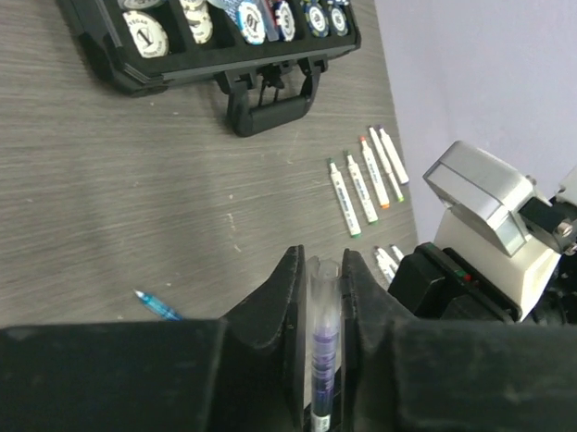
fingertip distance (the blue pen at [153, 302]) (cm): 21.8
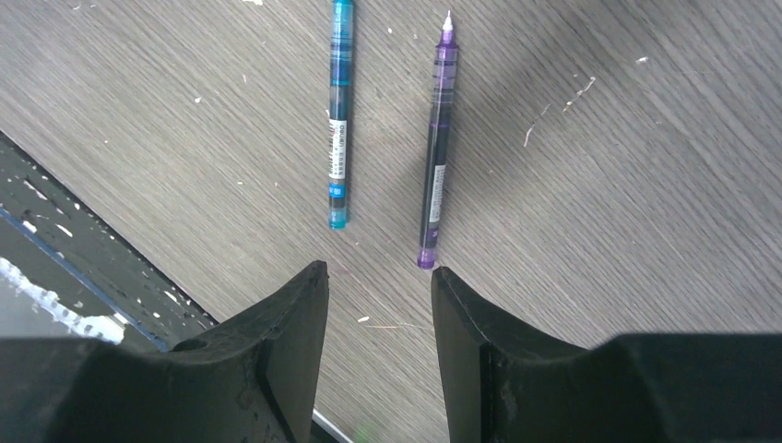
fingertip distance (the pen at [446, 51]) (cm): 9.6
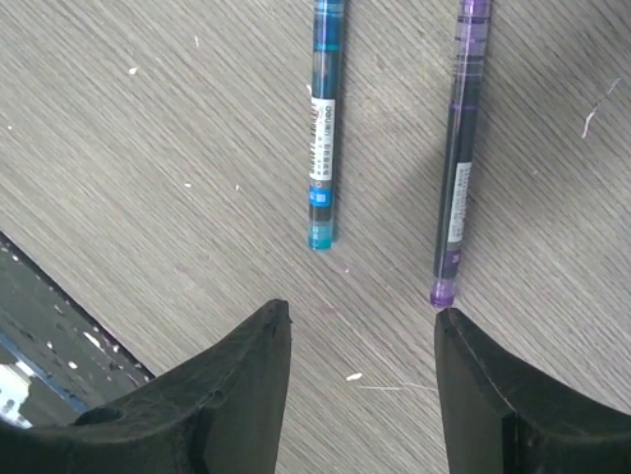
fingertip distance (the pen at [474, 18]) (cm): 9.6
